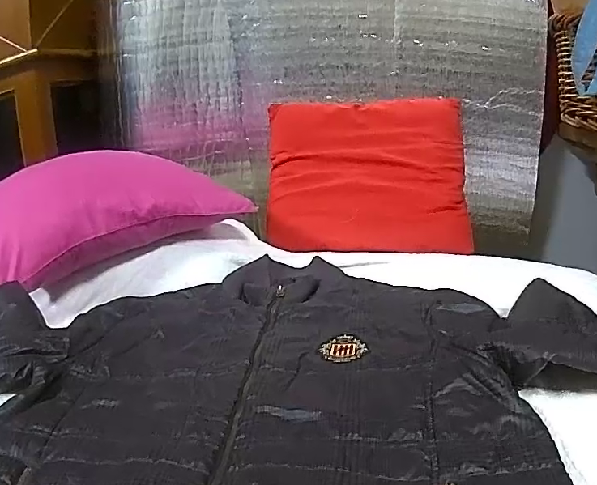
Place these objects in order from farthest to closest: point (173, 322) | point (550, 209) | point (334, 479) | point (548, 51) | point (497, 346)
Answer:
point (550, 209), point (548, 51), point (173, 322), point (497, 346), point (334, 479)

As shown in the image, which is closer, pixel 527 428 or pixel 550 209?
pixel 527 428

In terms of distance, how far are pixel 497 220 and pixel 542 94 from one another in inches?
12.75

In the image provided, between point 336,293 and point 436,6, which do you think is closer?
point 336,293

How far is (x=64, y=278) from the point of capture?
0.707 meters

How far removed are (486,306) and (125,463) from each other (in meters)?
0.445

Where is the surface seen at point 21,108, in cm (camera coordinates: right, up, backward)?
(-57.9, 32.5, -93.5)

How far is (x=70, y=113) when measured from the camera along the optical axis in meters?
1.056

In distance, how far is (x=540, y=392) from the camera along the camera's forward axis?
0.444 metres

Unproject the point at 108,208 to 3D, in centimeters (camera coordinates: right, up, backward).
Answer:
(-25.6, 5.7, -65.2)

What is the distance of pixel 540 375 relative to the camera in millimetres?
472

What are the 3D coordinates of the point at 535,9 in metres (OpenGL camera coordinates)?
(0.489, 0.540, -0.917)

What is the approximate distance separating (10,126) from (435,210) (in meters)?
0.905

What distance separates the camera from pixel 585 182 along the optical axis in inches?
42.95

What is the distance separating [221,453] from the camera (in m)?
0.351

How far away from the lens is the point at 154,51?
1089 millimetres

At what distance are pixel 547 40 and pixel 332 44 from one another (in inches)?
18.36

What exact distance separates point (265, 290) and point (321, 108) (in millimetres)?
544

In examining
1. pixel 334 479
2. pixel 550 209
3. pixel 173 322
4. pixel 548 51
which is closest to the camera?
pixel 334 479

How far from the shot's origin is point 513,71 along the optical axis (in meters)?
0.993

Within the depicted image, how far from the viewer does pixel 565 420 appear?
0.403m

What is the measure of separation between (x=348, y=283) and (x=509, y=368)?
0.281 m

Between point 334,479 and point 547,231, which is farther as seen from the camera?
point 547,231
